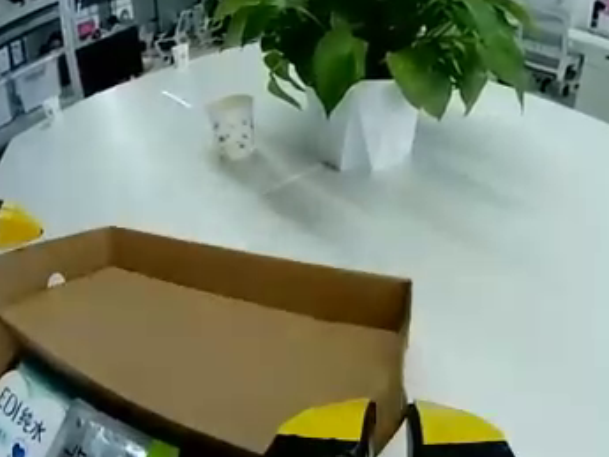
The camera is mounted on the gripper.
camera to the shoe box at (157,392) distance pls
16.5 cm

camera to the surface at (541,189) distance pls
40.5 cm

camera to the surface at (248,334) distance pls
24.3 cm

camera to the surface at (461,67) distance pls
36.0 cm

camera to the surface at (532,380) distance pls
21.6 cm

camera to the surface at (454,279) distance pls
30.7 cm

